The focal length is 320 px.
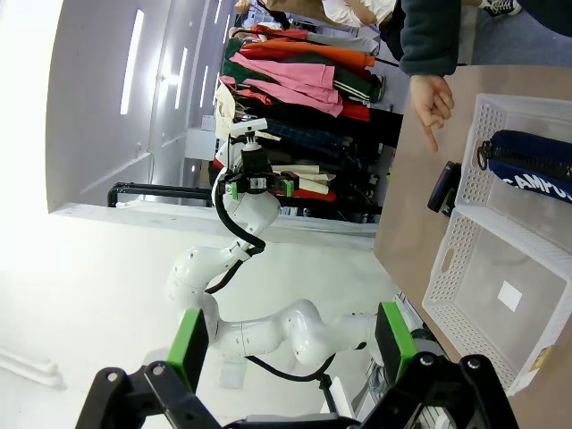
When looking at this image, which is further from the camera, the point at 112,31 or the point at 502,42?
the point at 112,31

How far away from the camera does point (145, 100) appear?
3317 millimetres

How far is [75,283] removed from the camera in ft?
6.24

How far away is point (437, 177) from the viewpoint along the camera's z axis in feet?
2.31

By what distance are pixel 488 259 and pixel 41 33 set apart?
2441mm

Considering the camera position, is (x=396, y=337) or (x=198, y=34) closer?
(x=396, y=337)

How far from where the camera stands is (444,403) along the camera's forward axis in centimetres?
8.6

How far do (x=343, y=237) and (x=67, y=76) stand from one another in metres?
2.21

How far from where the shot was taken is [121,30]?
7.419 ft

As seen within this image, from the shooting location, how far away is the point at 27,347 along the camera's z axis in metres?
2.06

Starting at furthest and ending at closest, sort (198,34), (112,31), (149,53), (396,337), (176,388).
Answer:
(198,34) → (149,53) → (112,31) → (396,337) → (176,388)

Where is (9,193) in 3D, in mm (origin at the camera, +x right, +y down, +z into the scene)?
(-1961, -192, 1650)

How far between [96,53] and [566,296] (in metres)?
2.88

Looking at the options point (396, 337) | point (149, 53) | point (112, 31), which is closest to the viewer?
point (396, 337)

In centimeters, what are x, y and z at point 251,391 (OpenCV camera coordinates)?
(-29.3, 130.6, 224.7)

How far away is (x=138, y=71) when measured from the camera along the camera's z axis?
114.88 inches

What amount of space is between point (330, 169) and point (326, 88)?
560 millimetres

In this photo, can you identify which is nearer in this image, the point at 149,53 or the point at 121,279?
the point at 121,279

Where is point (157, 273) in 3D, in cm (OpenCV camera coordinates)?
(-82.8, 32.7, 190.3)

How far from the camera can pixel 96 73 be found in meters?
2.07

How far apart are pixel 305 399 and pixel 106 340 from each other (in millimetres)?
1608

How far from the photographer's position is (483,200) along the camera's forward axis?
0.53 metres

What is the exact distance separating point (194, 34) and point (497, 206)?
5.60 metres
